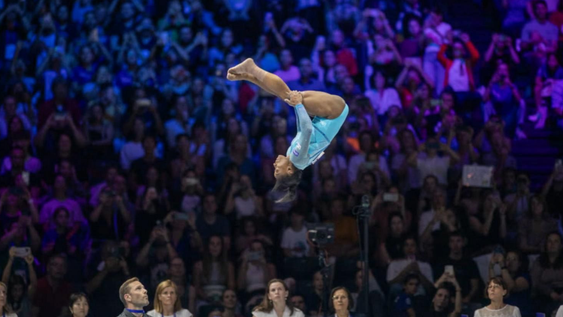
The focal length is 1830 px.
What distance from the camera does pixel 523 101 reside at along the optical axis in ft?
83.5

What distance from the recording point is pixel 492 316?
17.3 metres

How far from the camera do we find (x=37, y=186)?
21.9 m

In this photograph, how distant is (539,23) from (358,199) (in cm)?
615

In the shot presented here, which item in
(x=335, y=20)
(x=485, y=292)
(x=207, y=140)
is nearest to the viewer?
(x=485, y=292)

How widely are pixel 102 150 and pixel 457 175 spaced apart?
4515 mm

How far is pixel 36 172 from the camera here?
2215 cm

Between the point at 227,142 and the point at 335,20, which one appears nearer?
the point at 227,142

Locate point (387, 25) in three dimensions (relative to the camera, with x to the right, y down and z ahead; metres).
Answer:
(1.59, -1.98, 27.32)

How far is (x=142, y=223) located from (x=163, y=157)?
245 cm

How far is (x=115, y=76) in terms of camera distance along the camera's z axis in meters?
25.5

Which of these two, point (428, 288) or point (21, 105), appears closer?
point (428, 288)

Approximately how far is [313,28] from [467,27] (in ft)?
9.44

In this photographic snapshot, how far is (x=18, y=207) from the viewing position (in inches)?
826

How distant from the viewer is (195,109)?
24.5 metres

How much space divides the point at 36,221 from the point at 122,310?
210 centimetres

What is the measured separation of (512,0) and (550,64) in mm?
2743

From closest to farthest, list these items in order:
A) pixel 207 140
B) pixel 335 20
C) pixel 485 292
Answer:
pixel 485 292 → pixel 207 140 → pixel 335 20

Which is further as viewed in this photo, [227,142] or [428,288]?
[227,142]

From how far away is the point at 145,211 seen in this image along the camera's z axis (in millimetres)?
21246

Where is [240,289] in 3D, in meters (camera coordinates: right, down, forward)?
(-0.45, 1.44, 20.12)

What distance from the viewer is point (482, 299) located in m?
20.1

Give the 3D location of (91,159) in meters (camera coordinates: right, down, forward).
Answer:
(-2.39, 0.01, 23.07)
